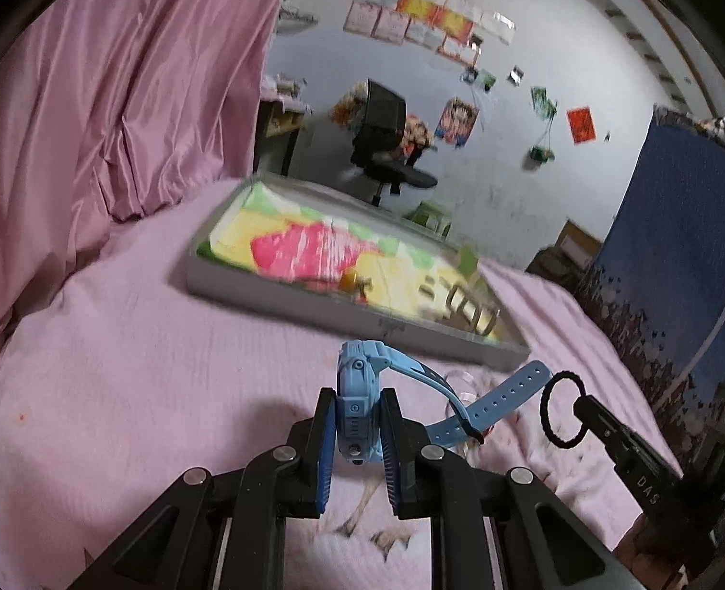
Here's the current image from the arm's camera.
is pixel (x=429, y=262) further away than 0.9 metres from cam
no
